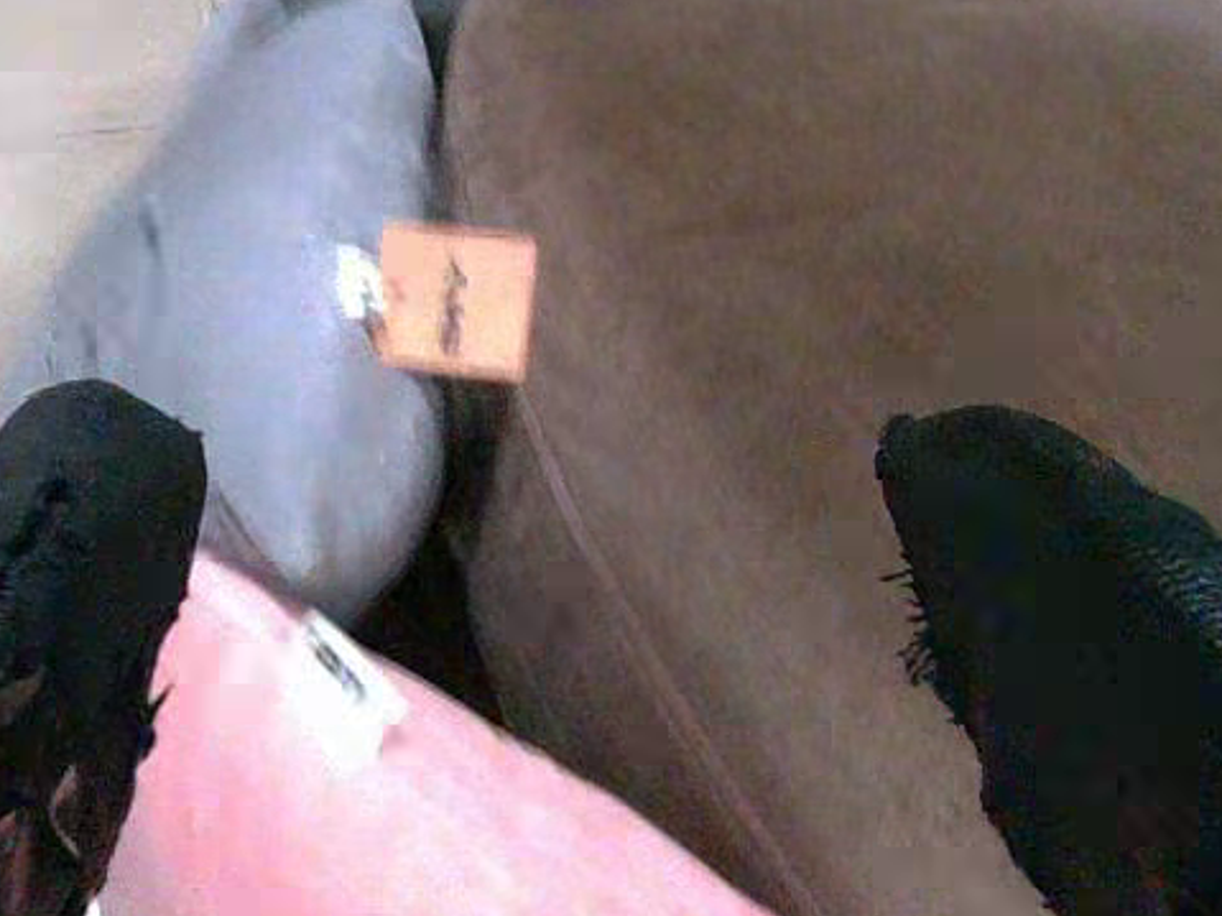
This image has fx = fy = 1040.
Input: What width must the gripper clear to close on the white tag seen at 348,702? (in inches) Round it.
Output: Around 1in across.
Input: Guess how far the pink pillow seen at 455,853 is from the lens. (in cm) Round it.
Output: The depth is 21cm.
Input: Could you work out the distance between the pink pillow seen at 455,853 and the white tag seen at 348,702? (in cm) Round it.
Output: 4cm
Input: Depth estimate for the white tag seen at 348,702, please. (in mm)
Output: Close to 236mm.
